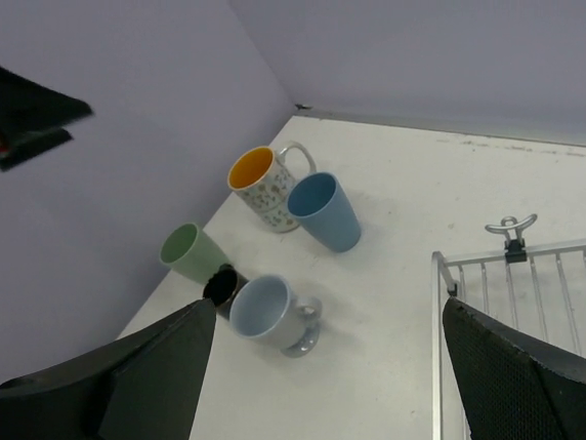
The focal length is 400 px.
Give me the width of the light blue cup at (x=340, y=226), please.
~0.068 meters
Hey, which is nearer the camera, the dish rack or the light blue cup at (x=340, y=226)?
the dish rack
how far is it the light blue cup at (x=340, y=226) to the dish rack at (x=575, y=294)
~0.284 meters
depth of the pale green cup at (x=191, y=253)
~0.595 meters
